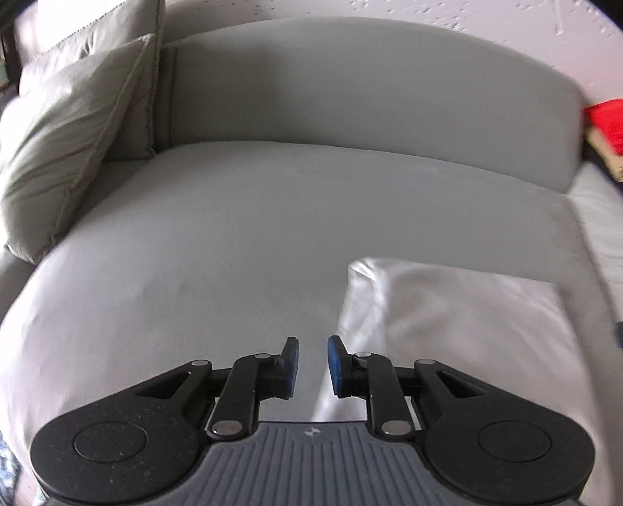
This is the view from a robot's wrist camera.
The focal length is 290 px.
Prompt: Which object has the greater depth, the white folded garment at <447, 311> or the sofa backrest at <350, 85>?
Response: It's the sofa backrest.

Prompt: how far between the grey sofa seat at <233, 233> and the sofa backrest at <350, 85>
[m] Roughly is fine.
Response: roughly 0.34 metres

Prompt: Let me check the distance from the spot at pixel <247, 79> to the white folded garment at <447, 311>. [m] Roughly is fine.
Response: roughly 0.50 metres

